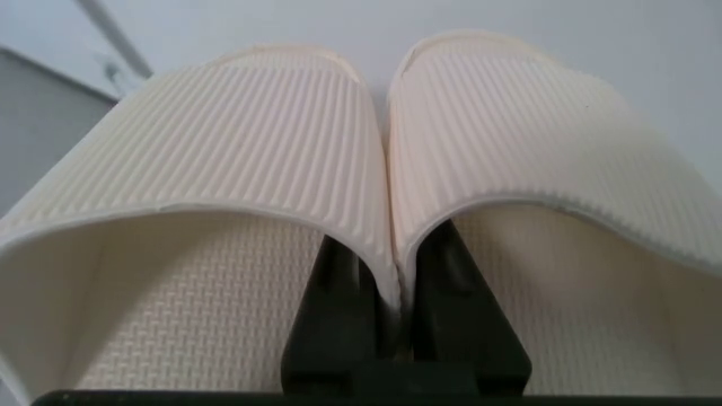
Q: Between pixel (115,93) and pixel (634,97), which is nearer the lens?
A: pixel (634,97) B: pixel (115,93)
A: A: pixel (634,97)
Q: How far does the camera sit from pixel (631,86)?
A: 3.9 inches B: 10.6 inches C: 6.4 inches D: 17.5 inches
A: B: 10.6 inches
Q: Kindly provide the distance between pixel (115,93) and pixel (634,97).
A: 32.5 inches B: 21.3 inches C: 49.8 inches
A: A: 32.5 inches
